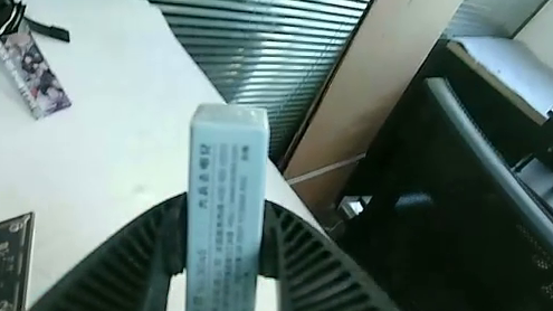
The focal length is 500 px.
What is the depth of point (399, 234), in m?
0.726
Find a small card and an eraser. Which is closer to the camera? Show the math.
Small card: pixel (38, 84), depth ≈ 57.8 cm
Eraser: pixel (229, 133), depth ≈ 11.2 cm
Comparison: 11.2 < 57.8
Answer: eraser
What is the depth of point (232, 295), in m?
0.129
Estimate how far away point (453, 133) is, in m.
0.562
